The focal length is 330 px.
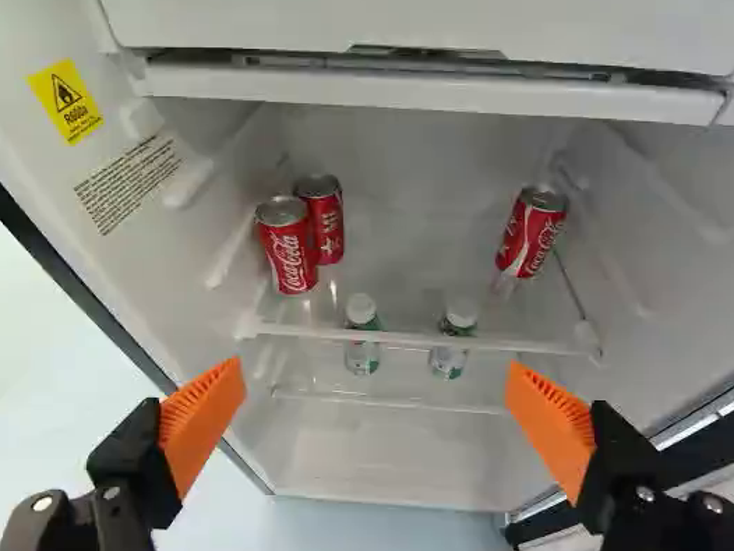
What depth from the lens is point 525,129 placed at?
0.453 m

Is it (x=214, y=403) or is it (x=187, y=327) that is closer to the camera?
(x=214, y=403)

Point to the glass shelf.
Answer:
(409, 342)

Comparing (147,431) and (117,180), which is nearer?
(147,431)

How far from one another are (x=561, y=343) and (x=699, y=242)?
0.166 m

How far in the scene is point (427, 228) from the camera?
22.58 inches

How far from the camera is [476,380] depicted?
50.6cm

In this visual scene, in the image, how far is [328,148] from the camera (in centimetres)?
50.8

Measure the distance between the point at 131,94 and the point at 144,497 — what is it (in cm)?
22.3

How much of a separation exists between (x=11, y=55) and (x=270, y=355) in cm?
38.0

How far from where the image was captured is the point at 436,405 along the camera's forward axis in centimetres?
47.9

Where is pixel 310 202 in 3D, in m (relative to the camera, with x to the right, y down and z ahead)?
(-0.062, -0.080, 0.378)

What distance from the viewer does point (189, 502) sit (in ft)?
1.870

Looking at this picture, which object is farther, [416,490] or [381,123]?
[416,490]

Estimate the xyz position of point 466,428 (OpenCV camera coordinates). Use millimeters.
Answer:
(197, 303, 630)

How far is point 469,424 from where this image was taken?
0.632 m

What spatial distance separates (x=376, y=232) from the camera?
592 mm

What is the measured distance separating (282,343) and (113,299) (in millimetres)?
311
